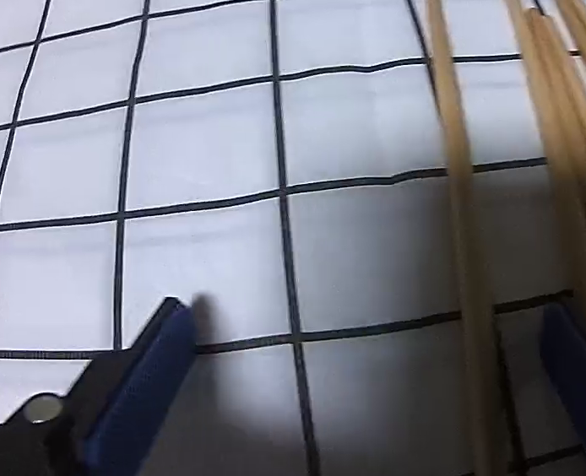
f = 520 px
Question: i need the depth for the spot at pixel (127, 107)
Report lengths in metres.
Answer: 0.155 m

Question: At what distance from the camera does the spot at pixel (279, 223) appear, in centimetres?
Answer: 13.4 cm

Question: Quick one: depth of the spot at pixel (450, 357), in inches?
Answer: 4.5 in

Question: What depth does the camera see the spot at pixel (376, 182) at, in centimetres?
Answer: 13.5 cm

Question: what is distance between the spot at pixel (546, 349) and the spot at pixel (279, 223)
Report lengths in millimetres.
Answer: 73 mm

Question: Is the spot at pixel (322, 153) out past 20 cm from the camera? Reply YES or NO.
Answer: NO

